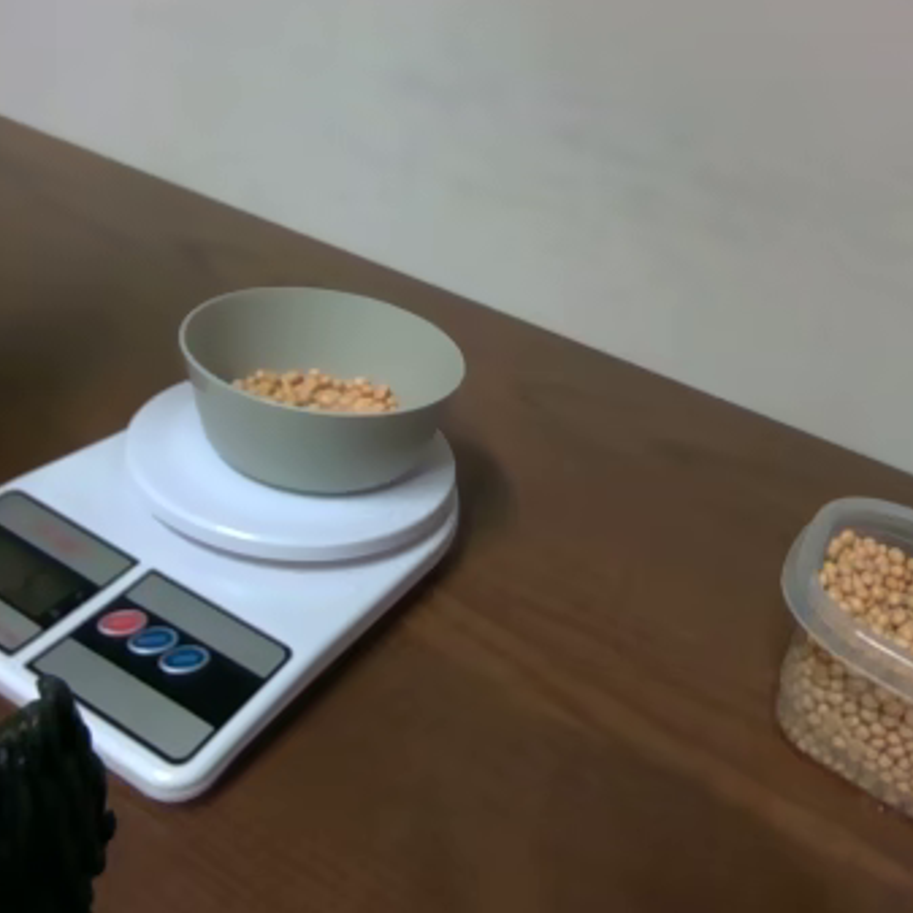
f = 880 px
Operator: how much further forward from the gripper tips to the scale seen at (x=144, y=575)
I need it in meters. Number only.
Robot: 0.204
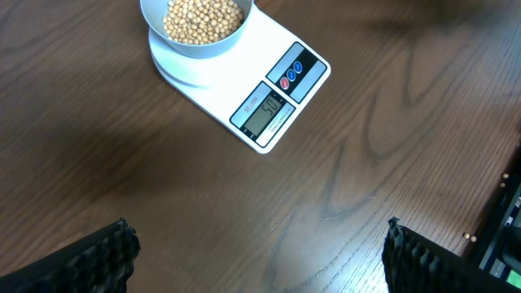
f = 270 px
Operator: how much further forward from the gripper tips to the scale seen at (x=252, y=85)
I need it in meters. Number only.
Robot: 0.259
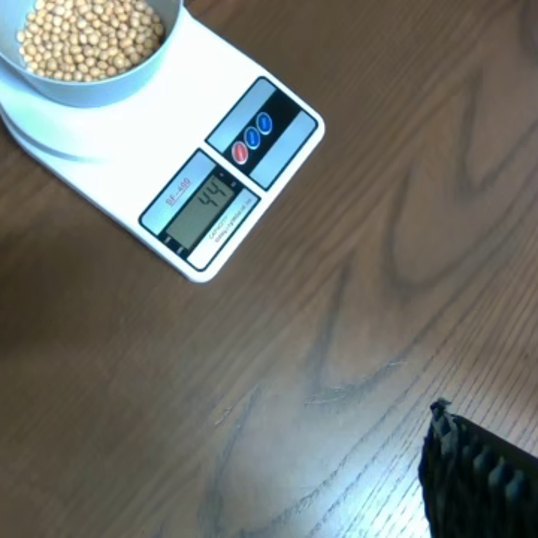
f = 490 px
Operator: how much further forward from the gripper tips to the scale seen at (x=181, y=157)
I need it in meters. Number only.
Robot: 0.259
